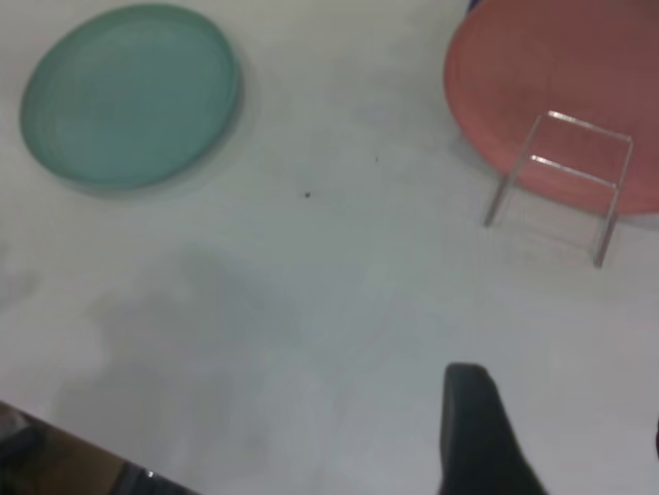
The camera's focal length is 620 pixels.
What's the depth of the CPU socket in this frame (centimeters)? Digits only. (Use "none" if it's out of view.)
none

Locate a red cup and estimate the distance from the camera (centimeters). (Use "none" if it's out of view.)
none

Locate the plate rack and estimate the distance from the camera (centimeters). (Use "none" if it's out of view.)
<573, 169>, 47.3 centimeters

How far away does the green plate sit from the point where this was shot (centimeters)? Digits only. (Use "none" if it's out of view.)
58.8

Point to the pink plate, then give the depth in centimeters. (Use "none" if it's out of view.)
<556, 72>, 47.0 centimeters

